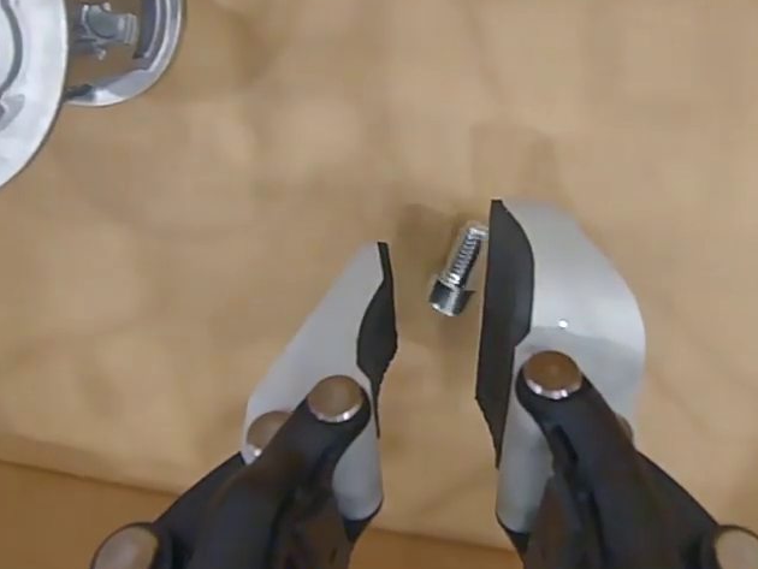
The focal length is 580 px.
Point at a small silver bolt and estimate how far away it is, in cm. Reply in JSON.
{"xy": [449, 297], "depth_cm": 14.0}
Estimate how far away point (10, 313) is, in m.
0.149
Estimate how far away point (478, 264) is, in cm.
14.3
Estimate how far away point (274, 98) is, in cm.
12.9
